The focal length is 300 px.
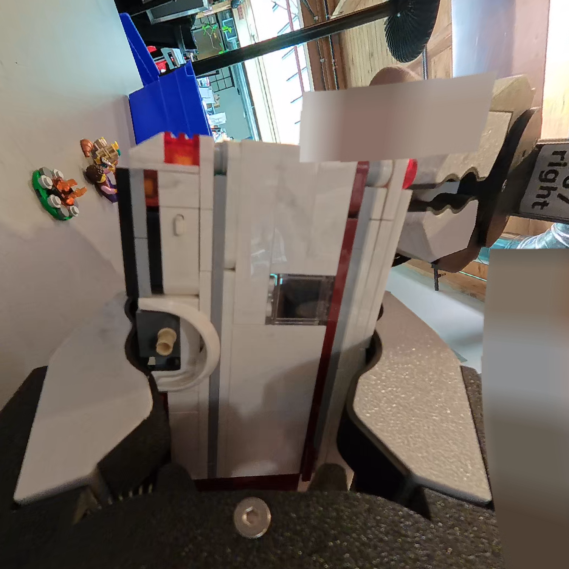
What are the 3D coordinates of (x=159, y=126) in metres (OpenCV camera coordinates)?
(-0.176, -0.215, 0.424)

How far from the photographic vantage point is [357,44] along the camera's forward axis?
511.5 centimetres

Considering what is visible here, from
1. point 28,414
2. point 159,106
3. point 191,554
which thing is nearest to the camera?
point 191,554

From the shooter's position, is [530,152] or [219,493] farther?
[530,152]

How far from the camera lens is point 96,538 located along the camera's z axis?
0.134 feet

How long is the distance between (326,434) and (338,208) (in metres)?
0.08

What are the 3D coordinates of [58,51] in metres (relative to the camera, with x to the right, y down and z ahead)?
(-0.198, -0.200, 0.263)

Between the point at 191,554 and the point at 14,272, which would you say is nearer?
the point at 191,554

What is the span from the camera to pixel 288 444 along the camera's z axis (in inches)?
4.10

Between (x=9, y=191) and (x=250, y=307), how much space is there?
0.526 feet

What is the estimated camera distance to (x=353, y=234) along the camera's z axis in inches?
3.35

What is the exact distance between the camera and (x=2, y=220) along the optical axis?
0.458ft

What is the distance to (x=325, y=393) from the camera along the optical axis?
10.0 cm

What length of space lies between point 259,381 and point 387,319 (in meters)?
0.05

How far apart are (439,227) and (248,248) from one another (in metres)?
0.10

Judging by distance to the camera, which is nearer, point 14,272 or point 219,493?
point 219,493

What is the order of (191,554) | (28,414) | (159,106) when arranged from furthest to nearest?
1. (159,106)
2. (28,414)
3. (191,554)

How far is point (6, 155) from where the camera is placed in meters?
0.16

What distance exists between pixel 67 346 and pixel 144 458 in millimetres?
43

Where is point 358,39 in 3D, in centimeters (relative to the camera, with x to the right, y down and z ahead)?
(104.7, -360.2, 502.8)

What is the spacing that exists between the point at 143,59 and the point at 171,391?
0.97 metres

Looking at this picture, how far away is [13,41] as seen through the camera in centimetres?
19.8

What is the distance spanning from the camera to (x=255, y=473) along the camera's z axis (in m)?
0.10
